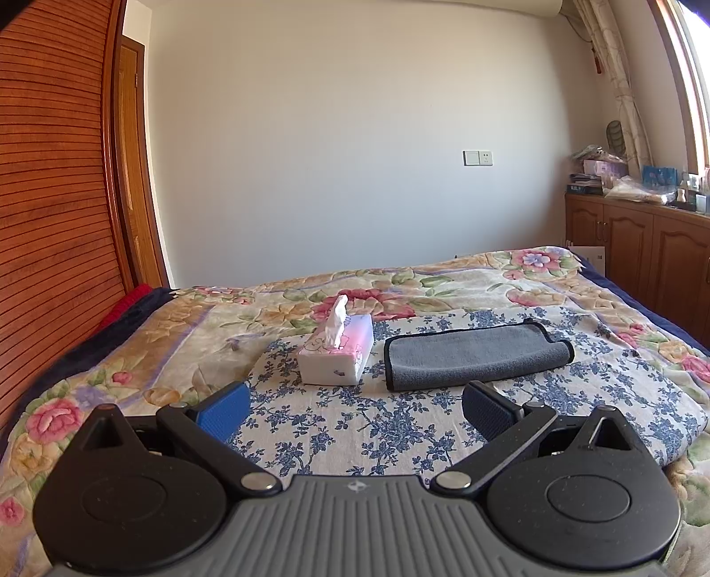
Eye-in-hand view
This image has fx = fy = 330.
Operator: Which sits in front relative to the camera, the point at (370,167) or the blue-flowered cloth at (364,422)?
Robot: Closer: the blue-flowered cloth at (364,422)
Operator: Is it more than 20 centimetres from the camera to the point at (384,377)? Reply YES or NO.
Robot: YES
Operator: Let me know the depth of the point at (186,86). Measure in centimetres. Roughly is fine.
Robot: The point at (186,86) sits about 144 centimetres away.
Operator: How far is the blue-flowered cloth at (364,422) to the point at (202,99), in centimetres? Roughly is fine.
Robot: About 196 centimetres.
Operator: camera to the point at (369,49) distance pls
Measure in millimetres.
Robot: It's about 1406 millimetres away.
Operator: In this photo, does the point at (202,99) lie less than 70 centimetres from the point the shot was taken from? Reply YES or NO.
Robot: NO
